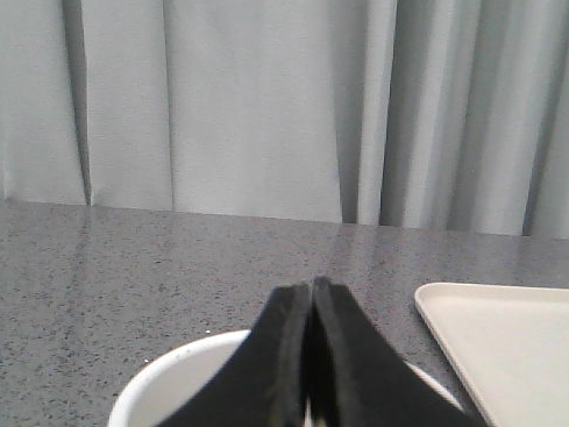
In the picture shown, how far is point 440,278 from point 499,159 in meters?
0.220

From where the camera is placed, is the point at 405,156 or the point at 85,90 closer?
the point at 85,90

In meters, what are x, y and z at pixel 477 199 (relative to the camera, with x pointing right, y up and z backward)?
(0.231, 0.017, -0.674)

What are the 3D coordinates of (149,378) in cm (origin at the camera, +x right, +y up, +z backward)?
(-4.4, -5.4, -19.3)

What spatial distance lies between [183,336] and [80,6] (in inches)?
14.94

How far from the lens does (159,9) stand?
581 mm

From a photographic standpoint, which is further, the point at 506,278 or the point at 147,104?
the point at 147,104

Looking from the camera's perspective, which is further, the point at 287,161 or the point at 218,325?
the point at 287,161

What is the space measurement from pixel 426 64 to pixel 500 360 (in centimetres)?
36.7

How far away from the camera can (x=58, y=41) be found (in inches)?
22.93

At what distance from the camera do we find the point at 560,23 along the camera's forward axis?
0.620 meters

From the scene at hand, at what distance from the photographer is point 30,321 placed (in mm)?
375

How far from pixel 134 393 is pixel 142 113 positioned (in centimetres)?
45.9

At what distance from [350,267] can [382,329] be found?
0.121m

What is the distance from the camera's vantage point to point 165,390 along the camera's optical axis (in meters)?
0.195

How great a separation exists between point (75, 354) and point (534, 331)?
1.010 feet

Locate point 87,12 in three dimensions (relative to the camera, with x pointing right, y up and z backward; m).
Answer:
(-0.193, 0.198, -0.567)

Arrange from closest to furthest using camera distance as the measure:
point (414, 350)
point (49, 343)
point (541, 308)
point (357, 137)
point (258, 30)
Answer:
point (49, 343) < point (414, 350) < point (541, 308) < point (258, 30) < point (357, 137)

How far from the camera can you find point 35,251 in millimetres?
491

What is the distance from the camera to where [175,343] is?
36.0 cm

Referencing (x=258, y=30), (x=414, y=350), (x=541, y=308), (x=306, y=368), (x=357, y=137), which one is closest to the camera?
(x=306, y=368)

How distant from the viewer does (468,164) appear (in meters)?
0.675

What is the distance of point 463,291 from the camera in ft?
1.481
